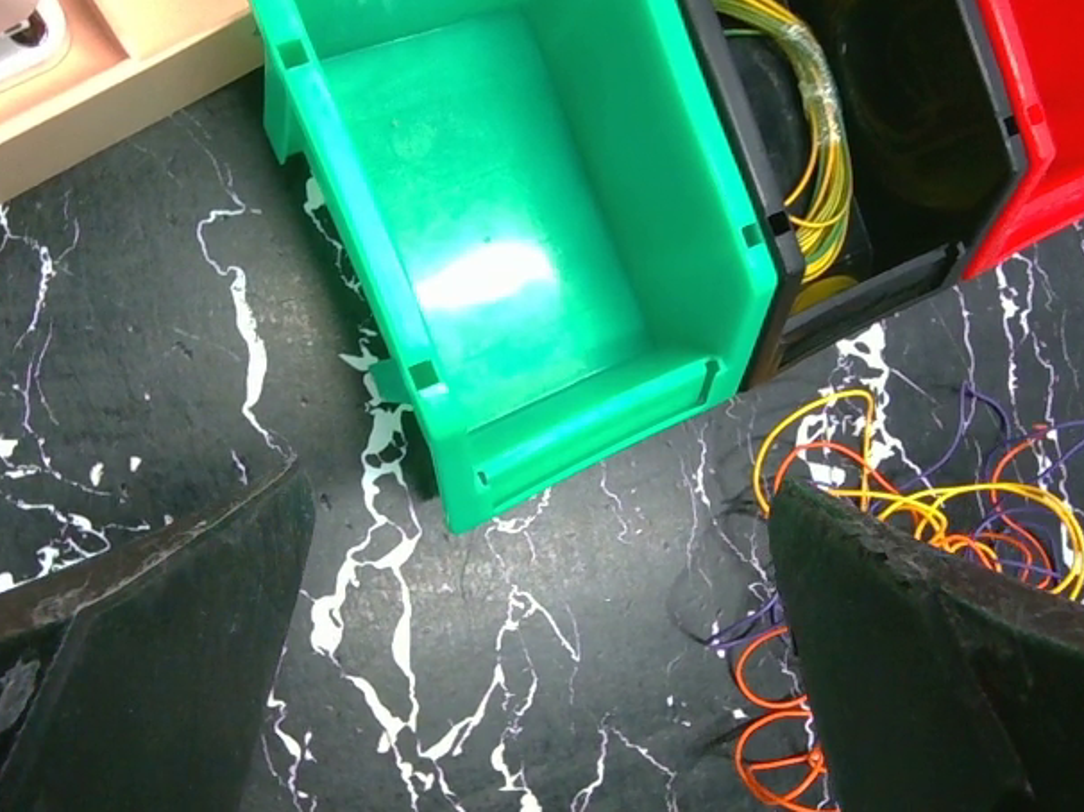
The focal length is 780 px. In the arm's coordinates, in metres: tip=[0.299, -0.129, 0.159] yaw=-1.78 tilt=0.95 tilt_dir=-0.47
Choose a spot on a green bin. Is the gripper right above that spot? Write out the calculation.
Green bin: at (489, 97)
Spot straight below the gripper: (446, 459)
Error right in the image ~ 0.029 m
Error up in the image ~ 0.132 m
Image right, in the arm's axes = (cos(yaw), sin(yaw)) = (cos(-1.78), sin(-1.78)) = (-0.208, -0.978)
Image up, in the arm's axes = (-sin(yaw), cos(yaw)) = (0.978, -0.208)
Move = error right * image right + error up * image up = 0.029 * (-0.208, -0.978) + 0.132 * (0.978, -0.208) = (0.123, -0.056) m
Goal = tip + move = (0.299, -0.129) + (0.123, -0.056) = (0.422, -0.185) m
Distance to move = sqrt(0.123**2 + (-0.056)**2) = 0.135 m
Lined up (within 0.02 m)? 0.135 >= 0.02, so no
